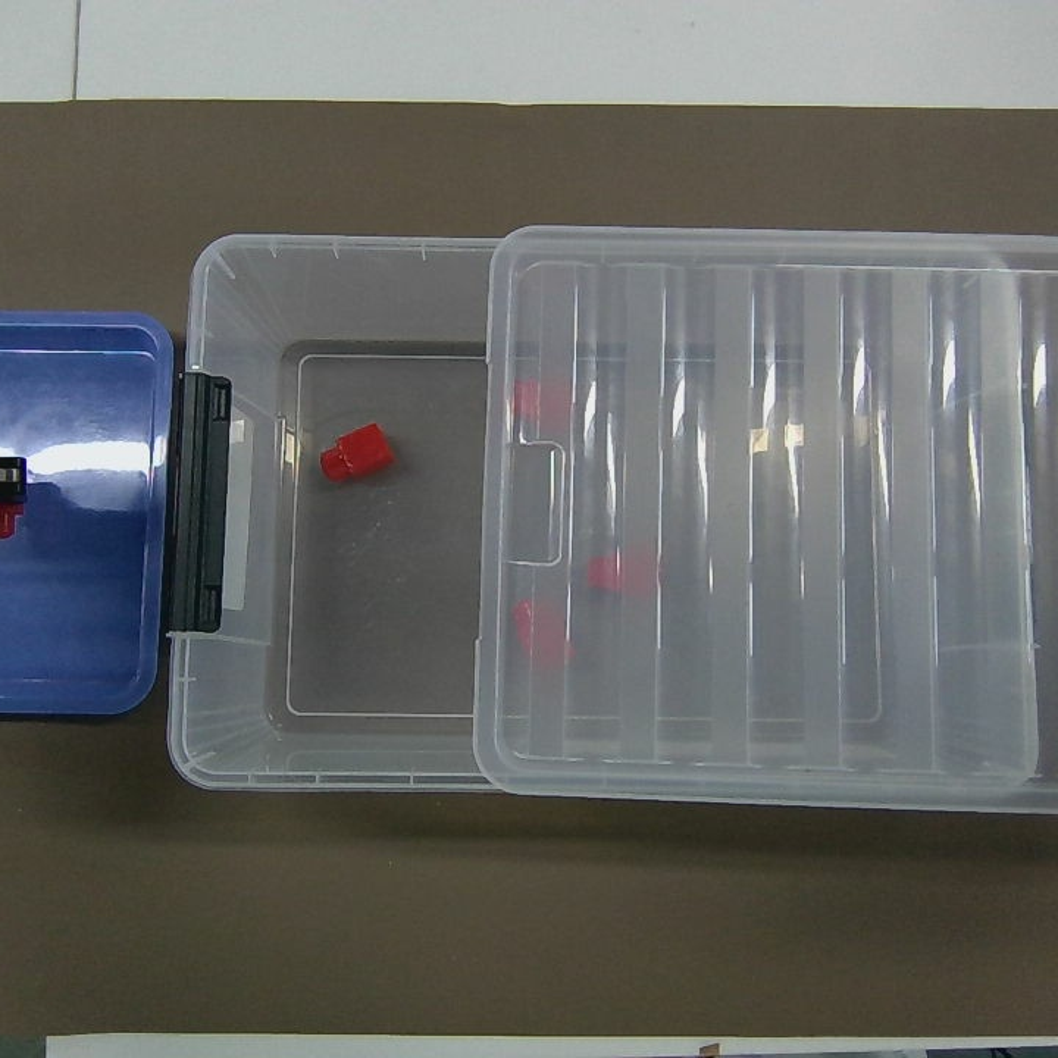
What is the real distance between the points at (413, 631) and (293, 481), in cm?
16.5
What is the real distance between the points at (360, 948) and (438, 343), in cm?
51.0
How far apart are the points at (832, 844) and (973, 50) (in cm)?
71.4
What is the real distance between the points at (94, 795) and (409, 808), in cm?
26.0
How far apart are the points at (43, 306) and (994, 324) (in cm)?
76.3
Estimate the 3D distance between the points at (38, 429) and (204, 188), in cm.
25.6
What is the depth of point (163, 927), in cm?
81.9
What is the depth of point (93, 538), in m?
0.848
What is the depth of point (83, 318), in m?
0.850
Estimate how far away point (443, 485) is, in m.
0.859
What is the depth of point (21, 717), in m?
0.829
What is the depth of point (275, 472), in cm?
86.3
